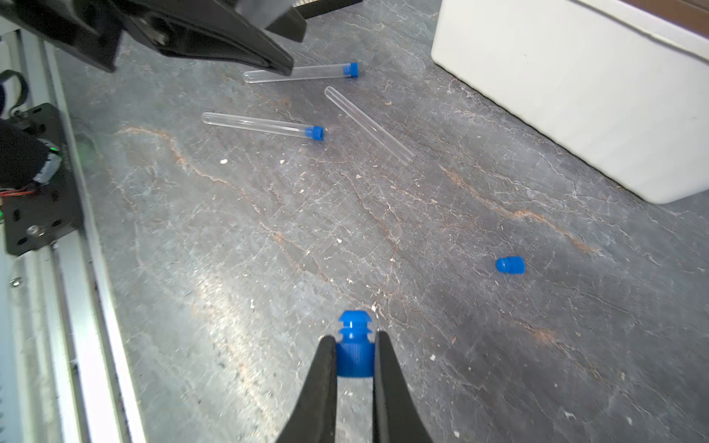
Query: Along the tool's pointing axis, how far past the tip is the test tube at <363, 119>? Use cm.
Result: approximately 28 cm
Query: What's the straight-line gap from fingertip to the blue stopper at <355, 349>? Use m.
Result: approximately 0.01 m
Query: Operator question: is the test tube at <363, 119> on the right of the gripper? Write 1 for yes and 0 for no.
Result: 1
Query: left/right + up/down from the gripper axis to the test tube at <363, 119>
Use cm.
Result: 2 cm to the right, 5 cm up
